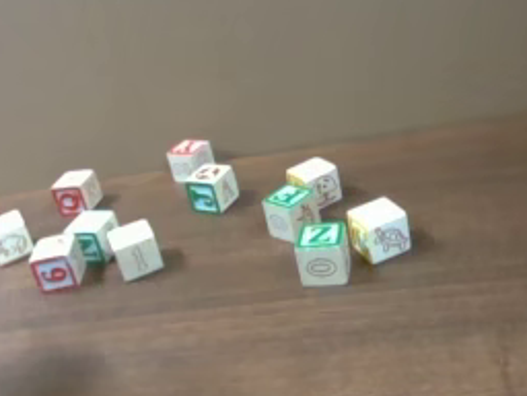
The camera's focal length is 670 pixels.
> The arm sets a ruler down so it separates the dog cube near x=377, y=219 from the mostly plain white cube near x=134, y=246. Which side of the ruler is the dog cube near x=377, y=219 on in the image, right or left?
right
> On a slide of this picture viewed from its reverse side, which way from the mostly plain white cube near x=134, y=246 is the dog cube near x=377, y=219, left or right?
left
